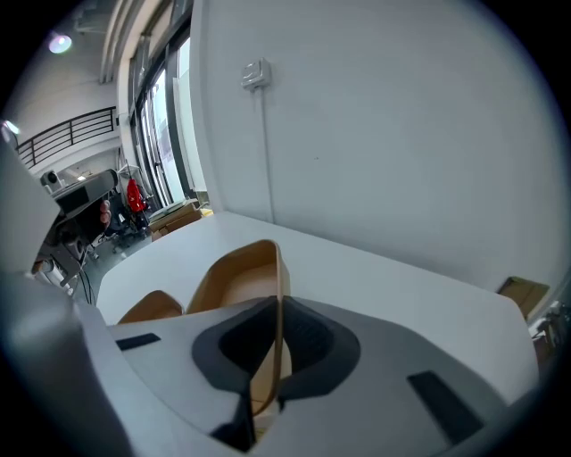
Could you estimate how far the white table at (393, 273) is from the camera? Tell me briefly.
It's roughly 24.8 cm from the lens.
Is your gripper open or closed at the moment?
It looks closed or nearly closed.
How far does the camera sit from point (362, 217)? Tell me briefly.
37.2 cm.
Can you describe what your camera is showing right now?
A fisheye view over a white surface against a plain wall, with tan, open objects near my gripper and a cluttered room with tall windows on the left.
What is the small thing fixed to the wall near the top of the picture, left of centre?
It is a small white box, like an electrical outlet or switch box, with a white strip running down from it.
